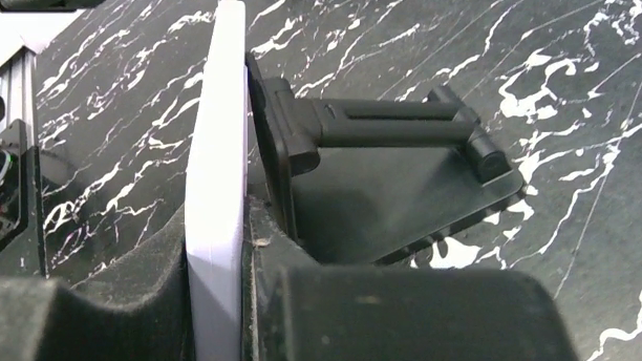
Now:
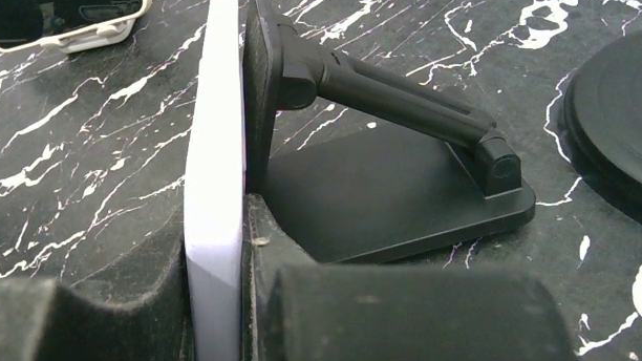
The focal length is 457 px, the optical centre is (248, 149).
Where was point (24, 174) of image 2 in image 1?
[273, 42]
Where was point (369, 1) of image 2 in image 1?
out of view
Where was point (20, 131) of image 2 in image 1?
[261, 13]
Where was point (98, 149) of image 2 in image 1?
[333, 16]
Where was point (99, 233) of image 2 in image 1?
[346, 73]
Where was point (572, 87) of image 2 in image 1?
out of view
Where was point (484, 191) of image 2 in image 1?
moved
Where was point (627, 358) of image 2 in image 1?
out of view
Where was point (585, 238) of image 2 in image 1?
out of view
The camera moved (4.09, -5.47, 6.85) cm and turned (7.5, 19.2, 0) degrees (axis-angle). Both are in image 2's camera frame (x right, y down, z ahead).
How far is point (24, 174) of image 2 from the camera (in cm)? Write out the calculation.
Same point in image 1: (273, 42)
Lens distortion: small
Without the rotation = (273, 42) rotated by (-7.5, -19.2, 0) degrees = (117, 101)
Shift in x = 117 - 24 = 93 px
Pixels from centre = 117 - 248 = -131 px
Depth = (focal length * move right - pixels from centre * move ahead) / shift = (457 * 4.09 - (-131) * 6.85) / 93 = (1869.13 - (-897.35)) / 93 = 2766.48 / 93 = 29.7 cm
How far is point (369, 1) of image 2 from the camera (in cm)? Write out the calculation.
Same point in image 1: out of view, so can't triangulate
Depth by eye ~ 30.1 cm
